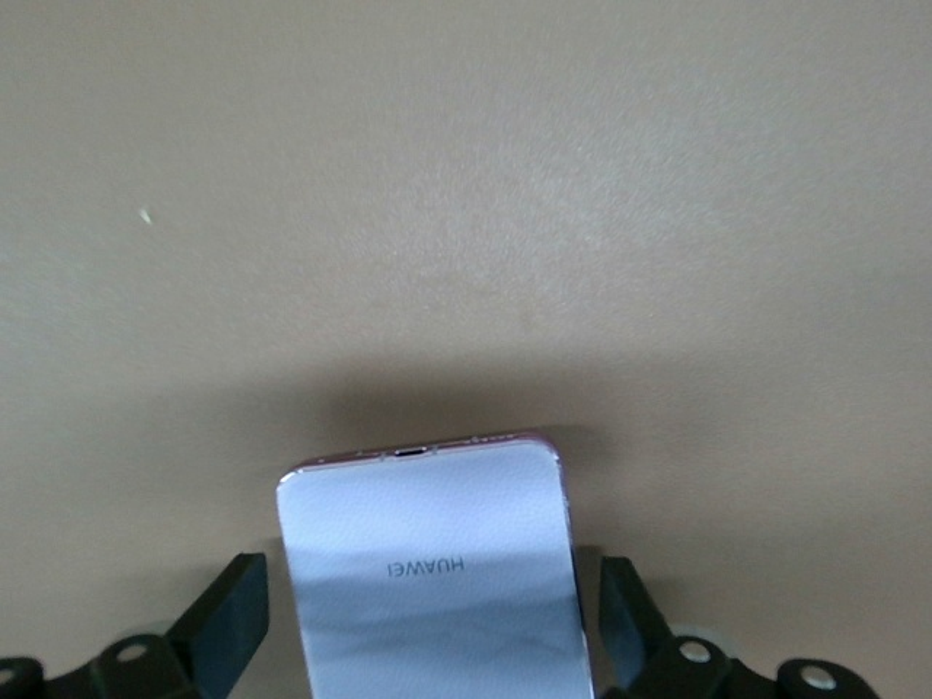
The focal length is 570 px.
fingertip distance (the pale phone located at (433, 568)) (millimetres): 29
